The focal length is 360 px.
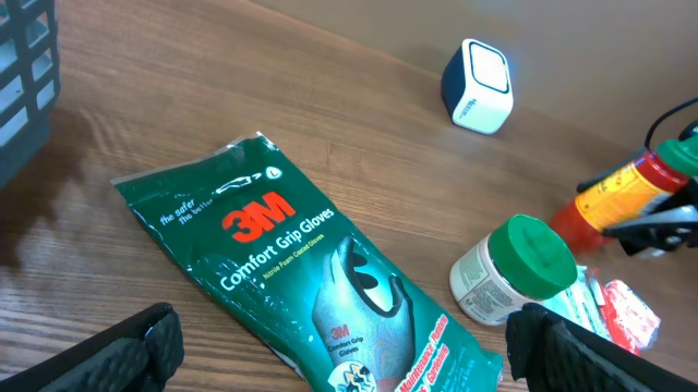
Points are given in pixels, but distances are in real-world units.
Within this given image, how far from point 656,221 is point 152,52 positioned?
0.554 meters

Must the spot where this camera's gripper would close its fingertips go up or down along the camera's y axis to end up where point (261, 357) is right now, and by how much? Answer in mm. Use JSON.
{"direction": "down", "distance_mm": 70}

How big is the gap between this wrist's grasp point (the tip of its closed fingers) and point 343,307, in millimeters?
160

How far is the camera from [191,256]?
0.234 metres

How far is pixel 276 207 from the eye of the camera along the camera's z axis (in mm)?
285

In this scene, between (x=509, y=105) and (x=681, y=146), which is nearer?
(x=681, y=146)

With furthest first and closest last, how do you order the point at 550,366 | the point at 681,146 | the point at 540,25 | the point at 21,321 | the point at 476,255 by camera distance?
the point at 540,25
the point at 681,146
the point at 476,255
the point at 21,321
the point at 550,366

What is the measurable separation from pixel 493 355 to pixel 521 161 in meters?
0.364

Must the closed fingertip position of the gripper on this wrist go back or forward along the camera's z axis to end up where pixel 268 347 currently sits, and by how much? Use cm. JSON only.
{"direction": "forward", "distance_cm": 13.8}

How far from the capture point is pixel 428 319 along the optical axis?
26.8cm

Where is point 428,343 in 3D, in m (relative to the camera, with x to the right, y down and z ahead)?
(0.056, 0.105, 0.253)

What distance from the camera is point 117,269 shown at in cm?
22.7

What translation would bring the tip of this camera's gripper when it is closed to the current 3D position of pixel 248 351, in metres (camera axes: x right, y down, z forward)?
(-0.065, 0.066, 0.132)

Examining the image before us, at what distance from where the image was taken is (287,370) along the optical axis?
0.750ft

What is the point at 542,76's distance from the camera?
0.657 metres

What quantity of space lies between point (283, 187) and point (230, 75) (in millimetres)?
181

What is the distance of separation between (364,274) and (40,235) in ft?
0.715

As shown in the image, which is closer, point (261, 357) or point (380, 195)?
point (261, 357)

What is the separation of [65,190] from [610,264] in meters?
0.595

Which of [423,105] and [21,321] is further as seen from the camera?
[423,105]

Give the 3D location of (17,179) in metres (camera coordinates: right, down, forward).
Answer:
(-0.227, -0.012, 0.239)

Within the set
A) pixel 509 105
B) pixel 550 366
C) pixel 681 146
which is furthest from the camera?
pixel 509 105

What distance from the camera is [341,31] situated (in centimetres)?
58.2

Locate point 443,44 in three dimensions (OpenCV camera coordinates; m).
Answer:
(0.160, -0.263, 0.604)

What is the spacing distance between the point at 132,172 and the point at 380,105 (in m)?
0.321

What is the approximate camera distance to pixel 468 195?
0.435 metres

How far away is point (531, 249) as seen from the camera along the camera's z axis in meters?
0.272
